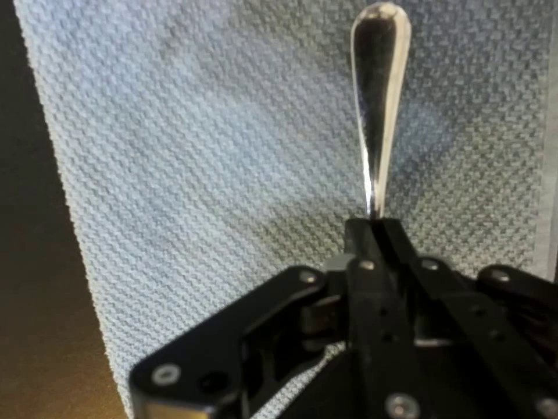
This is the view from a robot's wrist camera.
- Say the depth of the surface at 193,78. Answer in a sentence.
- I'd say 0.170 metres.
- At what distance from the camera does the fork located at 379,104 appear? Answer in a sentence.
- The depth is 0.157 metres.
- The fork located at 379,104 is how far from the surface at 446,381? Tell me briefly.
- 0.104 metres or so.
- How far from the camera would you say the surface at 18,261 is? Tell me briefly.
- Close to 0.219 metres.
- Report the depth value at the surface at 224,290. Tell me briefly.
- 0.200 metres from the camera.
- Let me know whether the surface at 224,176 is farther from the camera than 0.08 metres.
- yes
